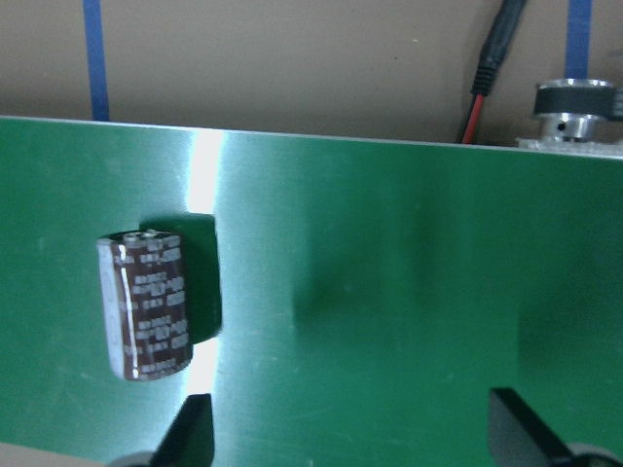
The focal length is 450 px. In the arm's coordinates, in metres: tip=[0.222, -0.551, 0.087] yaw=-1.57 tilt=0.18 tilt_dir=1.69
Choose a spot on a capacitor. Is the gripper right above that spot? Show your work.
Capacitor: pixel (141, 268)
Spot straight below the gripper: (353, 374)
Error right in the picture ≈ -0.076 m
Error up in the picture ≈ 0.047 m
Picture right, in the arm's axes = (cos(yaw), sin(yaw)) = (cos(-1.57), sin(-1.57)) = (0.001, -1.000)
Picture up, in the arm's axes = (-sin(yaw), cos(yaw)) = (1.000, 0.001)
Move = error right × picture right + error up × picture up = -0.076 × (0.001, -1.000) + 0.047 × (1.000, 0.001) = (0.047, 0.076) m
Goal = tip + move = (0.222, -0.551) + (0.047, 0.076) = (0.269, -0.475) m
Distance to move = √(0.047² + 0.076²) = 0.089 m
Lined up (within 0.02 m)? 0.089 ≥ 0.02, so no
